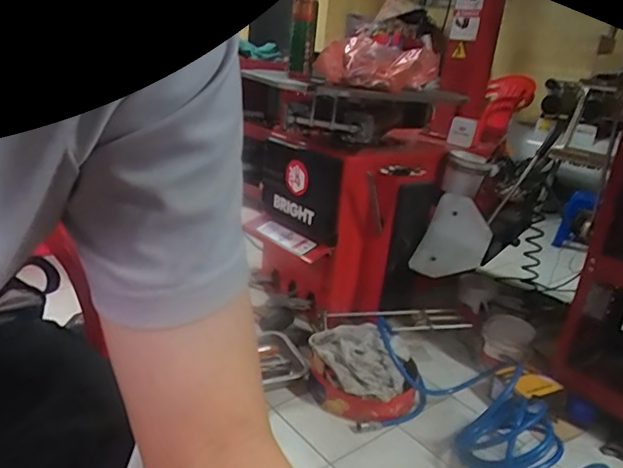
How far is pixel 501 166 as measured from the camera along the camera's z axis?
1558mm

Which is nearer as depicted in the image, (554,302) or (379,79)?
(379,79)

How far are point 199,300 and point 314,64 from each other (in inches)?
42.15

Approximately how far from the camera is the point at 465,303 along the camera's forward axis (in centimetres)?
140.9

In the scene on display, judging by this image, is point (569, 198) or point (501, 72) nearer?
point (569, 198)

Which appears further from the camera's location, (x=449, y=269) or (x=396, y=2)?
(x=396, y=2)

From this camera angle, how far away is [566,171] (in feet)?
7.238

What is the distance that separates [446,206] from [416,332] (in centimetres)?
35.6

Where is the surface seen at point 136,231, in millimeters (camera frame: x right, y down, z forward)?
(-83, -1, 237)

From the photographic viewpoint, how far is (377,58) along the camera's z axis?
1.158 metres

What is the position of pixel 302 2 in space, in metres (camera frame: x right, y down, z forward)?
(-0.020, -0.541, 1.164)

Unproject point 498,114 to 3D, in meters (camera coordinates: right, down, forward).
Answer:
(0.864, -0.552, 2.308)

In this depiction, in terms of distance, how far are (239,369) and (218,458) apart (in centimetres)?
4.7

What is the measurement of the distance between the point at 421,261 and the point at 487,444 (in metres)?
0.456

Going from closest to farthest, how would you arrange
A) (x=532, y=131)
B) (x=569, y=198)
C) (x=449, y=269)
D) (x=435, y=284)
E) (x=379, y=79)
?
(x=379, y=79) < (x=449, y=269) < (x=435, y=284) < (x=569, y=198) < (x=532, y=131)

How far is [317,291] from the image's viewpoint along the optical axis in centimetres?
133.4

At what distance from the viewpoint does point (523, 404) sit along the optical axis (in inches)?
41.67

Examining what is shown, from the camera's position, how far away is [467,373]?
4.125 ft

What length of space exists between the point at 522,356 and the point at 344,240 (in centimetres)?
52.2

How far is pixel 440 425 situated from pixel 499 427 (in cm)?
12.5

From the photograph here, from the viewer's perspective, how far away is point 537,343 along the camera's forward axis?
1.475m

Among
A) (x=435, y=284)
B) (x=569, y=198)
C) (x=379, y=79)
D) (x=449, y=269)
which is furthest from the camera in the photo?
(x=569, y=198)

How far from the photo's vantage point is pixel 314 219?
133.6 centimetres
